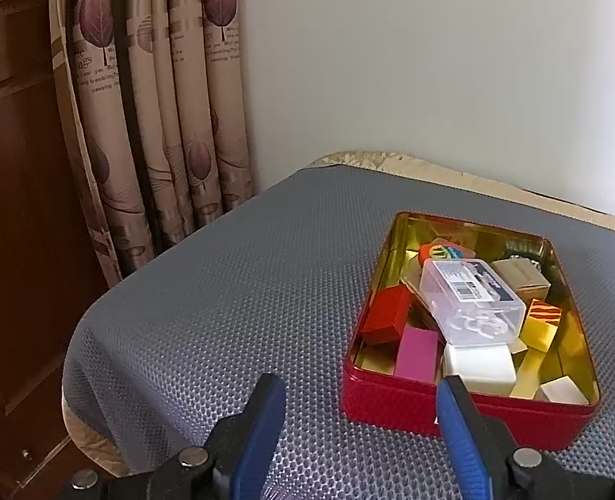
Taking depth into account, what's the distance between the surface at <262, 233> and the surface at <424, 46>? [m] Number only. 0.440
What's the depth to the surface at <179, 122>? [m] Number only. 0.761
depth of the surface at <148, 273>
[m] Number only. 0.425
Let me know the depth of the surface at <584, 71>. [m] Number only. 0.457
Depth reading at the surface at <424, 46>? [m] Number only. 0.595
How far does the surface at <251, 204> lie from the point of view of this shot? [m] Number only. 0.563
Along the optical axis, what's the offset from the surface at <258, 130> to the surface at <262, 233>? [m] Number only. -0.396
